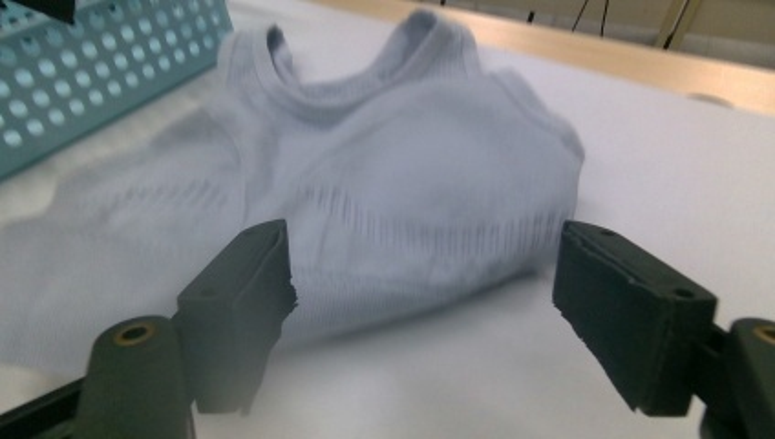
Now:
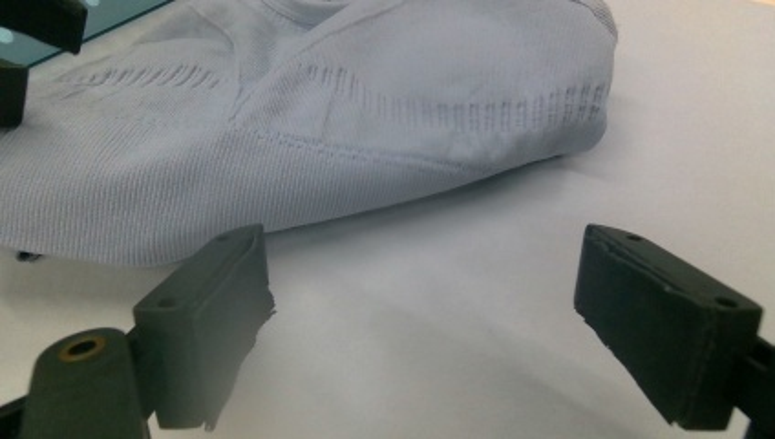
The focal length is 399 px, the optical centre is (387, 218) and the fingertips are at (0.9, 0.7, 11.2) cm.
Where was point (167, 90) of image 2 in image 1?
[182, 211]
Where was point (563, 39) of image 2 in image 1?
[533, 168]
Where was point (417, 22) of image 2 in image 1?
[404, 143]
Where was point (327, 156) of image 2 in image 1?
[320, 284]
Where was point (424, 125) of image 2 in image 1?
[408, 250]
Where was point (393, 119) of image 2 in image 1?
[381, 244]
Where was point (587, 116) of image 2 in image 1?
[552, 242]
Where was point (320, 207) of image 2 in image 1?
[316, 325]
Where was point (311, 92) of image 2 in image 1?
[309, 216]
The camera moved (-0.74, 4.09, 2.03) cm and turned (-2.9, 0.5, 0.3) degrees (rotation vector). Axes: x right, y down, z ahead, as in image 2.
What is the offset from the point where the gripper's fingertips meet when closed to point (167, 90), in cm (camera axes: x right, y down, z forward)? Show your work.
Same point in image 1: (182, 211)
Lens distortion: small
Without the rotation = (182, 211) rotated by (2.9, -0.5, -0.3) degrees = (177, 192)
Shift in y = 192 − 90 = 102 px
Pixels from centre = 192 − 218 = -26 px
Depth = (focal length × move down − pixels from centre × move ahead) / shift = (399 × 4.09 − (-26) × 2.03) / 102 = (1631.91 − (-52.78)) / 102 = 1684.69 / 102 = 16.5 cm
Right of the camera = (x − centre x) × depth / focal length = (167 − 387) × 16.5 / 399 = -9.1 cm
Down from the camera = (y − centre y) × depth / focal length = (90 − 218) × 16.5 / 399 = -5.3 cm
From the fingertips = (right, down, depth) − fingertips = (-9.1, -5.3, 16.5) − (0.9, 0.7, 11.2) = (-10.0, -6.0, 5.3) cm
Would closing now pinch that exact spot? no
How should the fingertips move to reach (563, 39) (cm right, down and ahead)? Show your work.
Same point in image 1: (533, 168)
Lens distortion: small
Without the rotation = (533, 168) rotated by (2.9, -0.5, -0.3) degrees = (530, 147)
Shift in y = 147 − 39 = 108 px
Pixels from centre = 147 − 218 = -71 px
Depth = (focal length × move down − pixels from centre × move ahead) / shift = (399 × 4.09 − (-71) × 2.03) / 108 = (1631.91 − (-144.13)) / 108 = 1776.04 / 108 = 16.4 cm
Right of the camera ≈ 7.3 cm
Down from the camera ≈ -7.5 cm
From the fingertips = (right, down, depth) − fingertips = (7.3, -7.5, 16.4) − (0.9, 0.7, 11.2) = (6.4, -8.2, 5.2) cm
Would closing now pinch that exact spot? no
